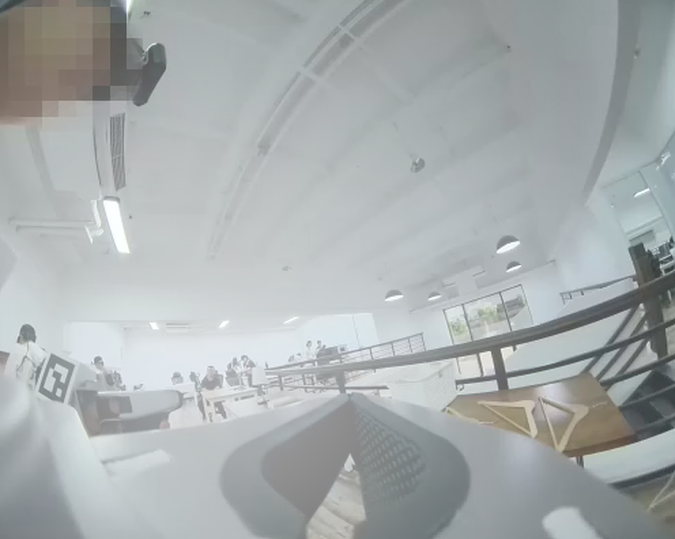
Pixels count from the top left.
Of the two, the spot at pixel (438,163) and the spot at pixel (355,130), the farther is the spot at pixel (438,163).
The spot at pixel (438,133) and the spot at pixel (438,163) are 0.6 m apart.
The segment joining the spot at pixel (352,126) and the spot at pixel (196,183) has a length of 2.2 m.
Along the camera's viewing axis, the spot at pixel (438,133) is 2.5 m out.
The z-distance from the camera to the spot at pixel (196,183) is 2.5 m.
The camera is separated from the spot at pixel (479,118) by 2.2 m.
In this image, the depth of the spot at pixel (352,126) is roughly 2.4 m.
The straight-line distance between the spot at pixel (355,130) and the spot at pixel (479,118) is 1.8 m.
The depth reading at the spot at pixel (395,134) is 2.5 m.
